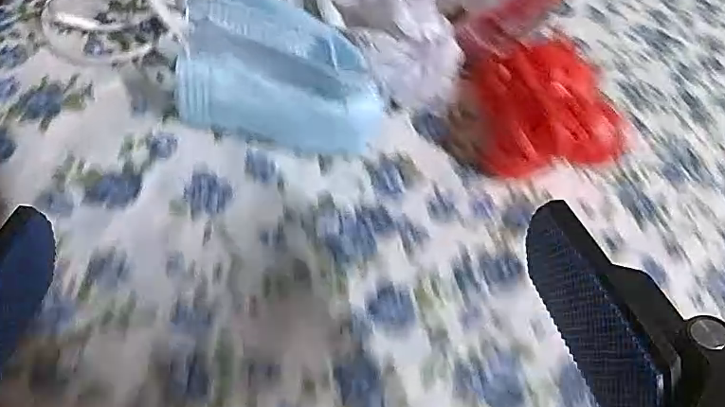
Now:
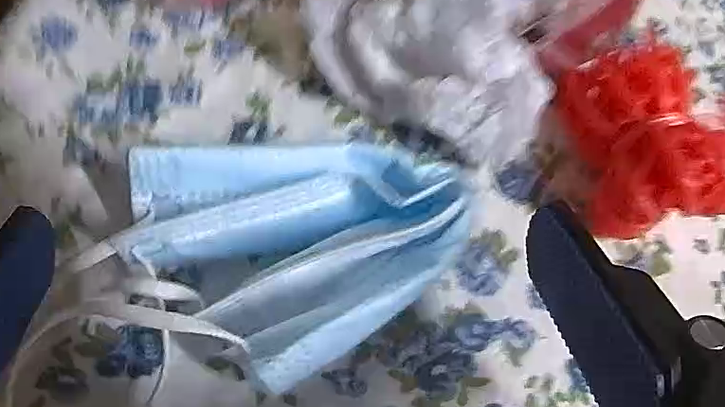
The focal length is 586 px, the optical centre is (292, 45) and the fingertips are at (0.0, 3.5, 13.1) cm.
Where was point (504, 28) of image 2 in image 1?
[431, 2]
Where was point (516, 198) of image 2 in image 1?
[429, 138]
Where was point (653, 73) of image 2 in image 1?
[550, 55]
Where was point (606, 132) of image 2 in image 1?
[504, 93]
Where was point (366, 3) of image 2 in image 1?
out of view
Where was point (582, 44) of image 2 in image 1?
[497, 29]
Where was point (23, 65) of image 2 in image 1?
out of view
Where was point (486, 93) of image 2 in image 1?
[412, 49]
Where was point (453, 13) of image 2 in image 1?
out of view
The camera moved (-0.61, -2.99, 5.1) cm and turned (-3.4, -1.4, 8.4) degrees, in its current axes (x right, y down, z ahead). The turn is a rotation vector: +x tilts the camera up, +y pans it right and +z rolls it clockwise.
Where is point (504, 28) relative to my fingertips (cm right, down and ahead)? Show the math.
Match in image 1: (431, 2)
Lens distortion: small
Without the rotation = (431, 2) rotated by (3.4, 1.4, -8.4) degrees = (437, -55)
Parallax in y = -55 - 28 = -83 px
Pixels from centre = -55 - 45 = -100 px
Depth = (focal length * move down - pixels from centre * move ahead) / parallax = (586 * (-2.99) - (-100) * 5.1) / (-83) = (-1752.14 - (-510)) / (-83) = -1242.14 / (-83) = 15.0 cm
Right of the camera ~ 5.7 cm
Down from the camera ~ -0.5 cm
From the fingertips = (right, down, depth) - fingertips = (5.7, -0.5, 15.0) - (0.0, 3.5, 13.1) = (5.7, -4.0, 1.9) cm
Would the fingertips close on that exact spot? no
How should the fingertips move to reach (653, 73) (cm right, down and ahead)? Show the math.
Match in image 1: (550, 55)
Lens distortion: noticeable, but triangulation still works here
Without the rotation = (550, 55) rotated by (3.4, 1.4, -8.4) degrees = (564, -19)
Parallax in y = -19 - 73 = -92 px
Pixels from centre = -19 - 45 = -64 px
Depth = (focal length * move down - pixels from centre * move ahead) / parallax = (586 * (-2.99) - (-64) * 5.1) / (-92) = (-1752.14 - (-326.4)) / (-92) = -1425.74 / (-92) = 15.5 cm
Right of the camera ~ 11.1 cm
Down from the camera ~ 0.8 cm
From the fingertips = (right, down, depth) - fingertips = (11.1, 0.8, 15.5) - (0.0, 3.5, 13.1) = (11.1, -2.7, 2.4) cm
Would the fingertips close on that exact spot? no
